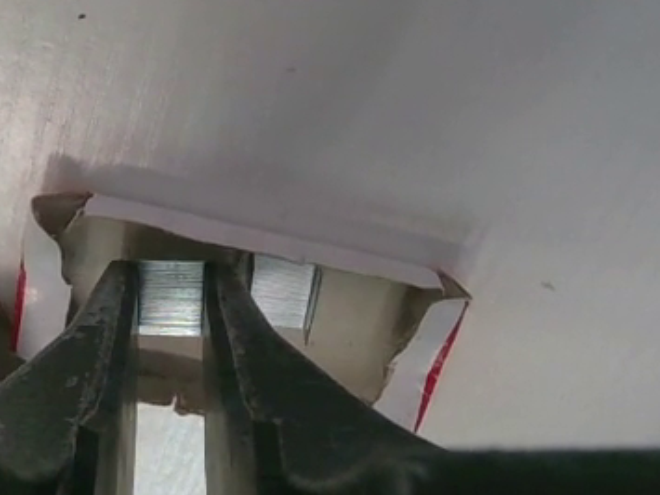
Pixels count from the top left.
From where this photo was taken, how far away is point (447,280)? 15.4 cm
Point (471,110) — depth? 13.9 cm
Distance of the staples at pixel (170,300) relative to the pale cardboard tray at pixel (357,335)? 3.6 cm
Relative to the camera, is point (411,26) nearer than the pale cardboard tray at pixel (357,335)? yes
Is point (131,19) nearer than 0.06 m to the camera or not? no
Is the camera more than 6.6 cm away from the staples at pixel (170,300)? yes
